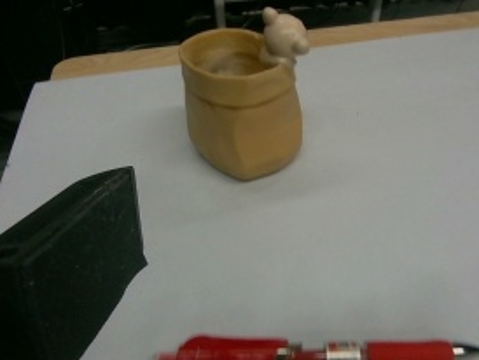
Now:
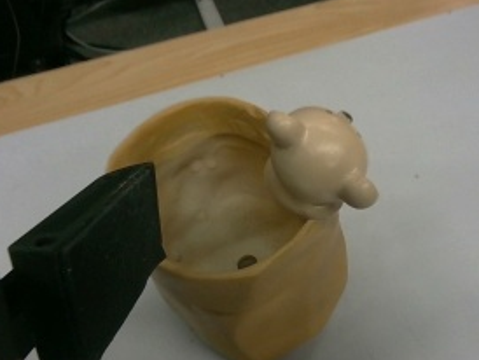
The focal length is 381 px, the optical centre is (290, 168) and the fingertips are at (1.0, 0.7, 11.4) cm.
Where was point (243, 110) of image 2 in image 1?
[252, 36]
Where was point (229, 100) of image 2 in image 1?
[244, 31]
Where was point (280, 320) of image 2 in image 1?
[259, 129]
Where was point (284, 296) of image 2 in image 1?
[263, 108]
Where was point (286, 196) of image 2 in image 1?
[267, 54]
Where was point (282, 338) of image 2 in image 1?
[262, 153]
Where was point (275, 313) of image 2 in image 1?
[259, 122]
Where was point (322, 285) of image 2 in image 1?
[285, 123]
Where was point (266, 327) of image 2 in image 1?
[253, 132]
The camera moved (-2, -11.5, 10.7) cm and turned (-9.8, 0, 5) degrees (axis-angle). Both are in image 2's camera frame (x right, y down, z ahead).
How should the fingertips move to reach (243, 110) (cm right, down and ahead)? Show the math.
Match in image 1: (252, 36)
Lens distortion: small
Without the rotation = (252, 36) rotated by (9.8, 0, -5) degrees = (234, -38)
Disparity in y = -38 - 110 = -148 px
Pixels from centre = -38 - 168 = -206 px
Depth = (focal length * move down - pixels from centre * move ahead) / disparity = (381 * (-11.5) - (-206) * 10.7) / (-148) = (-4381.5 - (-2204.2)) / (-148) = -2177.3 / (-148) = 14.7 cm
Right of the camera = (x - centre x) * depth / focal length = (243 - 290) * 14.7 / 381 = -1.8 cm
Down from the camera = (y - centre y) * depth / focal length = (110 - 168) * 14.7 / 381 = -2.2 cm
Offset = (right, down, depth) - fingertips = (-1.8, -2.2, 14.7) - (1.0, 0.7, 11.4) = (-2.8, -2.9, 3.3) cm
Between the fingers? no
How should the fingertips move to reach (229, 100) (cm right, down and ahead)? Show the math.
Match in image 1: (244, 31)
Lens distortion: small
Without the rotation = (244, 31) rotated by (9.8, 0, -5) degrees = (225, -43)
Disparity in y = -43 - 100 = -143 px
Pixels from centre = -43 - 168 = -211 px
Depth = (focal length * move down - pixels from centre * move ahead) / disparity = (381 * (-11.5) - (-211) * 10.7) / (-143) = (-4381.5 - (-2257.7)) / (-143) = -2123.8 / (-143) = 14.9 cm
Right of the camera = (x - centre x) * depth / focal length = (229 - 290) * 14.9 / 381 = -2.4 cm
Down from the camera = (y - centre y) * depth / focal length = (100 - 168) * 14.9 / 381 = -2.7 cm
Offset = (right, down, depth) - fingertips = (-2.4, -2.7, 14.9) - (1.0, 0.7, 11.4) = (-3.4, -3.4, 3.5) cm
Between the fingers? no
